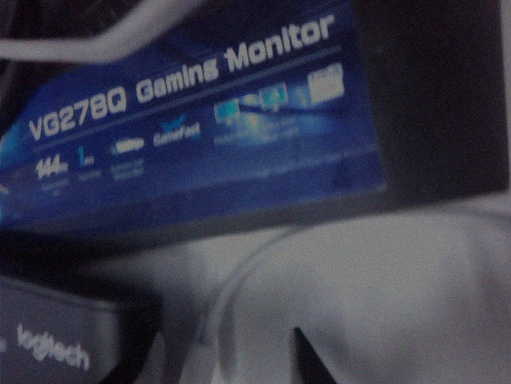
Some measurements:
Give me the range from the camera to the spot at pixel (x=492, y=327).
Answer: The camera is 87 millimetres from the spot at pixel (x=492, y=327).
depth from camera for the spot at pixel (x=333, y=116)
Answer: The camera is 94 millimetres from the spot at pixel (x=333, y=116).
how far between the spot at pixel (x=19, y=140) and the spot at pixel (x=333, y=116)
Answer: Straight line: 121 millimetres.
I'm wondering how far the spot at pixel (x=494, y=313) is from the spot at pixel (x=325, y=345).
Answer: Around 43 millimetres.
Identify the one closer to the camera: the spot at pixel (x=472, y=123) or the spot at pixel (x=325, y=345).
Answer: The closer one is the spot at pixel (x=472, y=123).
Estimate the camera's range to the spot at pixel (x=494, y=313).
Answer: It's about 87 millimetres away.
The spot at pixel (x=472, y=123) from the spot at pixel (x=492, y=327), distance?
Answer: 49 millimetres or so.
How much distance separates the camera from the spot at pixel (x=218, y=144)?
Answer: It's roughly 107 millimetres from the lens.
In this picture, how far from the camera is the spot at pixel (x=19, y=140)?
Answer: About 140 millimetres.
